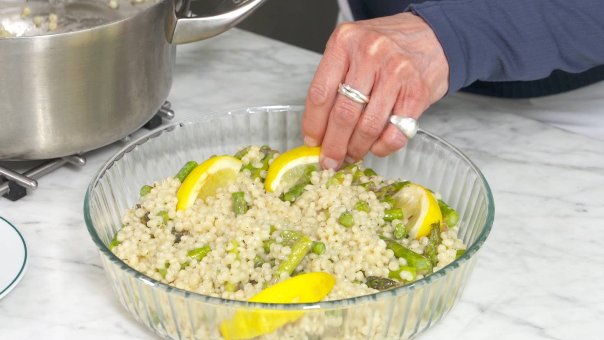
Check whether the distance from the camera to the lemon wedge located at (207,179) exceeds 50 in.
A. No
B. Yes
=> A. No
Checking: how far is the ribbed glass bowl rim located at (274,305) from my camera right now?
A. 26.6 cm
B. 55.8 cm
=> B. 55.8 cm
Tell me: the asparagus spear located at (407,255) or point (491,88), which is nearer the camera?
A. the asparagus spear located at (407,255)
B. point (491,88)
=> A. the asparagus spear located at (407,255)
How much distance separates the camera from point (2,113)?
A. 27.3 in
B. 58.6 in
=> A. 27.3 in
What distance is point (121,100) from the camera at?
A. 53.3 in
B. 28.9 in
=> B. 28.9 in
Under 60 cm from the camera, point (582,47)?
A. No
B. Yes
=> A. No
